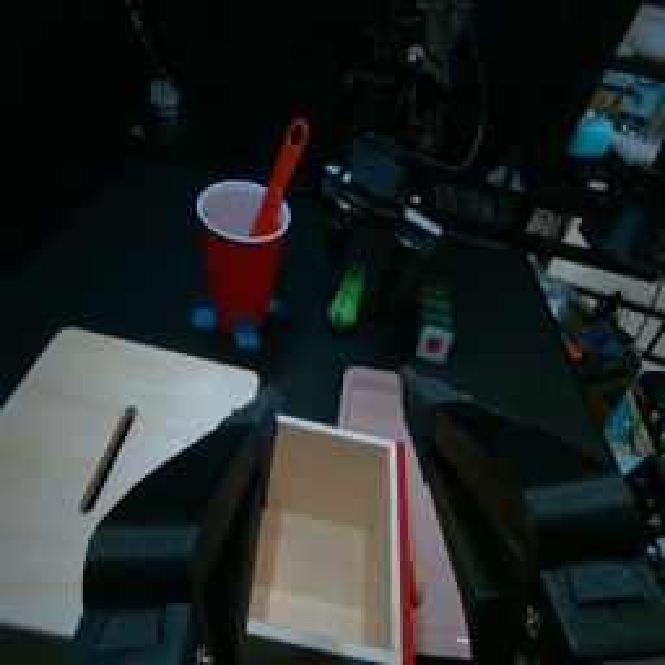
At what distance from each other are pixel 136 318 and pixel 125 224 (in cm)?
14.7

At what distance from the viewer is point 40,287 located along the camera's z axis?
0.42 metres

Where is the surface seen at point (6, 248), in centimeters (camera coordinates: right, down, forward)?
(-34.9, -7.0, 43.0)

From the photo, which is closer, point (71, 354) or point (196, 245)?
point (71, 354)

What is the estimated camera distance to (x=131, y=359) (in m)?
0.26

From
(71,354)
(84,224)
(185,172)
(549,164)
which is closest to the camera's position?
(71,354)

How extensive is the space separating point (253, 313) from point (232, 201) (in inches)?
3.55

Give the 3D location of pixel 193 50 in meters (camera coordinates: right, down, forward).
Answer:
(-0.256, -0.390, 0.737)

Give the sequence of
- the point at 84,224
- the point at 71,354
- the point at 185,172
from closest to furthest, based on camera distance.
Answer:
the point at 71,354 → the point at 84,224 → the point at 185,172

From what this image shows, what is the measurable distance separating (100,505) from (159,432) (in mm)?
41

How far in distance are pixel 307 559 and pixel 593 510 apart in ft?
0.78

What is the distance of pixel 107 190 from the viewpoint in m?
0.56

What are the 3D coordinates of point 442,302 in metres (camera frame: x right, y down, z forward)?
(0.130, -0.029, 0.484)

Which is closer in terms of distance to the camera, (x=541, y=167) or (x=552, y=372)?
(x=552, y=372)

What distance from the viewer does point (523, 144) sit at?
80.1 centimetres

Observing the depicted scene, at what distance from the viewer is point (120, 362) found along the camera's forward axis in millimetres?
252

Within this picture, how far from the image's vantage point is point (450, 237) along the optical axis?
0.67 meters

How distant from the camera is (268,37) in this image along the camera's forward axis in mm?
725

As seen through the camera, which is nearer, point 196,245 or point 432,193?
point 196,245

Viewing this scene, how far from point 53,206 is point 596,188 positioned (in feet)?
3.13

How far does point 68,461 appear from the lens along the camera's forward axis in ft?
0.69

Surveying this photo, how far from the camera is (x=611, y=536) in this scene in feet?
0.24

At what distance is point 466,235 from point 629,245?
0.32m
